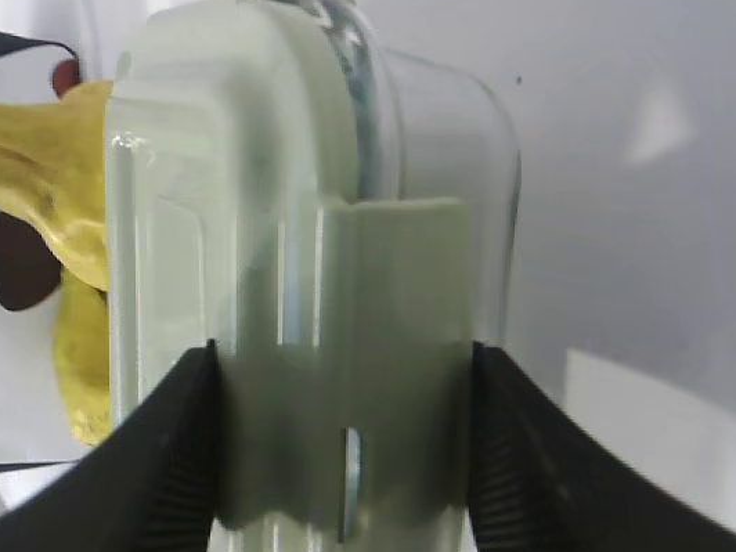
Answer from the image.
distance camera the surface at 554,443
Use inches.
It's 3.4 in away.
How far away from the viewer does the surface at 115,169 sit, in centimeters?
Estimated at 14.8 cm.
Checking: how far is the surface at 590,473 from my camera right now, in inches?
The camera is 3.1 in from the surface at 590,473.
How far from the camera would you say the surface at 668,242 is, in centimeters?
The depth is 11.7 cm.
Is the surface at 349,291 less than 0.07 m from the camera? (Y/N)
N
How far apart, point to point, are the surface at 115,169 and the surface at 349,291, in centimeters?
They're about 8.1 cm apart.
